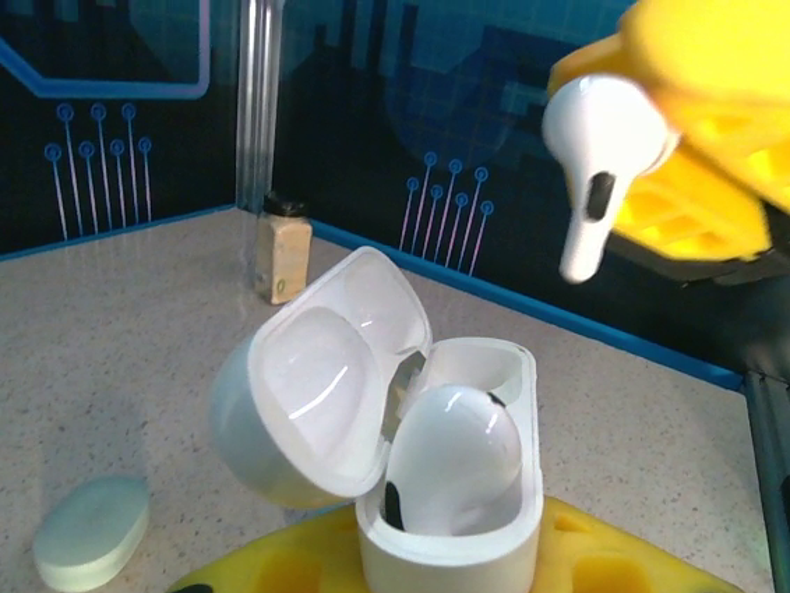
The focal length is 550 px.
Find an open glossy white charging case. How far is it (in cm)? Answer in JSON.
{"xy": [450, 592], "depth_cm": 5.4}
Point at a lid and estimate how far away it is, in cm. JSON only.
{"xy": [314, 377], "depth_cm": 6.4}
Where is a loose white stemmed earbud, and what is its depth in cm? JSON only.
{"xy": [603, 154], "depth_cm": 7.1}
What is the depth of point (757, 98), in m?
0.072
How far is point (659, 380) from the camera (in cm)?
57.9
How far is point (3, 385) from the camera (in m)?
0.371
